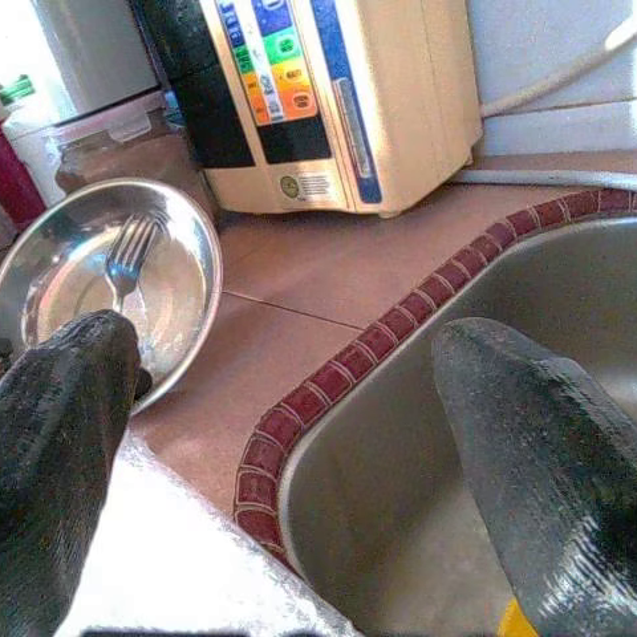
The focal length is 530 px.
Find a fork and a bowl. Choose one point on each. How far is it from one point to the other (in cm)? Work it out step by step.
Fork: pixel (137, 235), depth ~ 35.5 cm
Bowl: pixel (52, 279), depth ~ 36.0 cm
Difference across the image ~ 6.5 cm
Depth difference = 36.0 - 35.5 = 0.5 cm
Distance = sqrt(difference across the image**2 + depth difference**2) = sqrt(6.5**2 + 0.5**2) = 6.5 cm
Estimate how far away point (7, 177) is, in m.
0.655
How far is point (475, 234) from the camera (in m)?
0.364
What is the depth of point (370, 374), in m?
0.291
